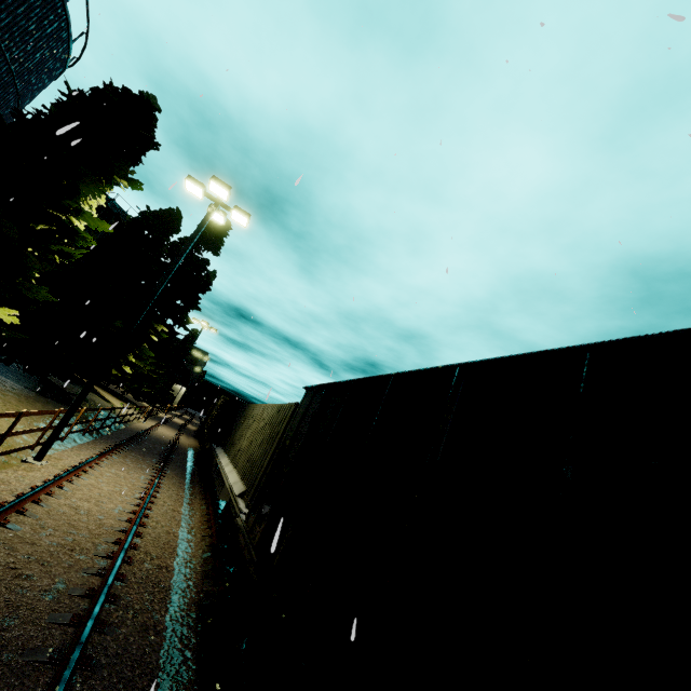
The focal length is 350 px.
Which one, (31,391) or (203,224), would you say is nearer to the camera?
(203,224)

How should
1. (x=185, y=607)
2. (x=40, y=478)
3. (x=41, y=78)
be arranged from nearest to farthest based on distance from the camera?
1. (x=185, y=607)
2. (x=40, y=478)
3. (x=41, y=78)

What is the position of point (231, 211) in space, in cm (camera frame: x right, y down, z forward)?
(-418, -493, 1267)

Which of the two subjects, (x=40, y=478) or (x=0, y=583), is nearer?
(x=0, y=583)

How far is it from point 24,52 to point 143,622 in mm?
18087

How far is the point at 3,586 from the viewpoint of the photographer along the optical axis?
4520mm

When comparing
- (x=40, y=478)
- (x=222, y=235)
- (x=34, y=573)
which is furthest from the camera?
(x=222, y=235)

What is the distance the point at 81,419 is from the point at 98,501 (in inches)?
404

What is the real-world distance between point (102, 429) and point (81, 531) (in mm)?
13948

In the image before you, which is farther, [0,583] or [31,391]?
[31,391]

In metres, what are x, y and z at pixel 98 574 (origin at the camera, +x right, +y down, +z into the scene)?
(-4.01, 3.73, 5.62)

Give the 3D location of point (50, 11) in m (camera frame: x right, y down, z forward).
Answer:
(-10.40, -11.76, 12.16)

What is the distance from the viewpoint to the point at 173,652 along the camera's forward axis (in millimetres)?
4852

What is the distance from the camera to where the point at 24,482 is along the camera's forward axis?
25.7ft

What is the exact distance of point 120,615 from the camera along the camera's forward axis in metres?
4.95

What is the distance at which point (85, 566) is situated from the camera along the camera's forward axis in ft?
18.9

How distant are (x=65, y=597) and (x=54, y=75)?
66.2ft

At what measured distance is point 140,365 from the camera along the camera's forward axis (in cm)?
3425

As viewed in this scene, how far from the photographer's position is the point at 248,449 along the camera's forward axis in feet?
37.0

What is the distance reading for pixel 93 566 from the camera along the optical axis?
5840 millimetres

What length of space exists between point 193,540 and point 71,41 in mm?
19427

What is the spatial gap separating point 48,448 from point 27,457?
0.54m

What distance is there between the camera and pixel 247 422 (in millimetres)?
14164
